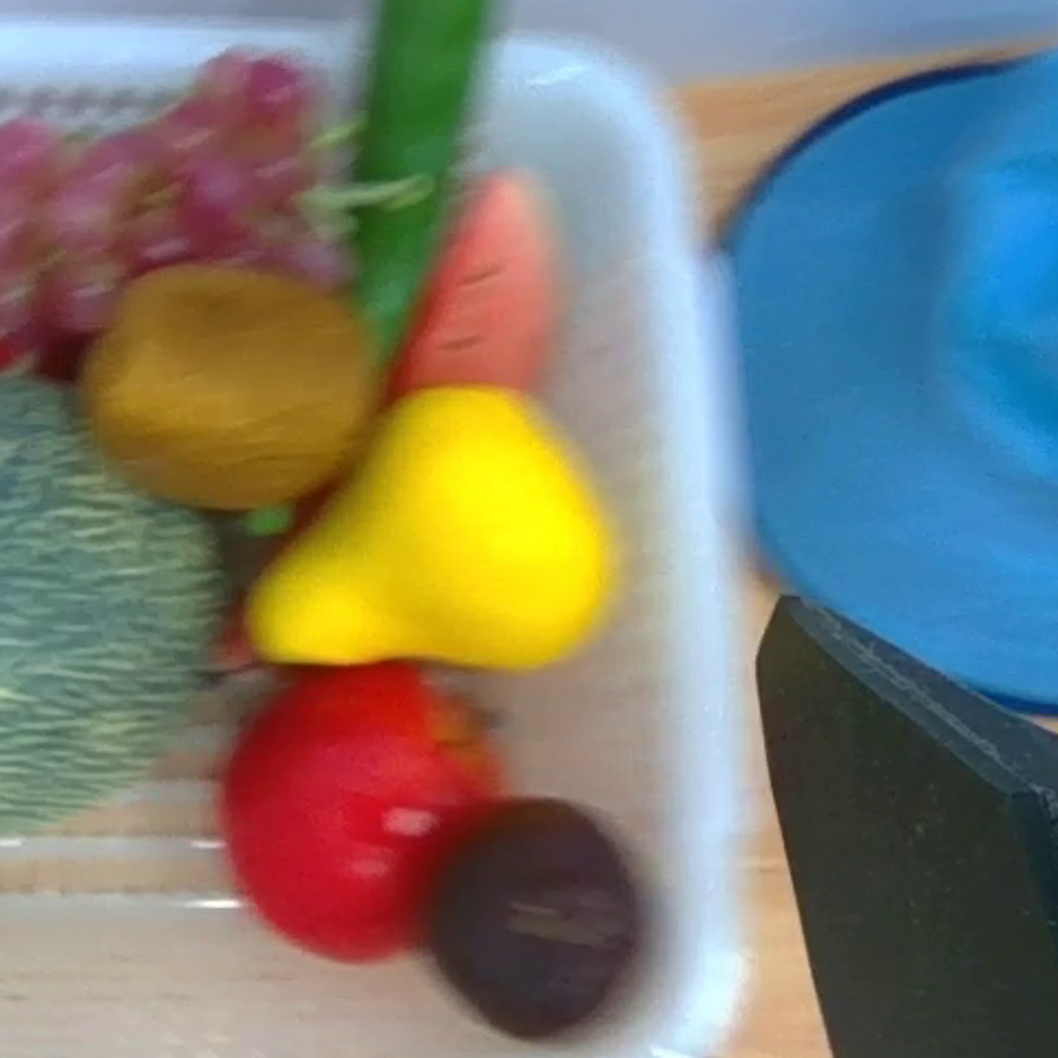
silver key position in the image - not in the image
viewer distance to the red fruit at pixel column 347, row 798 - 34.5cm
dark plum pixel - column 535, row 913
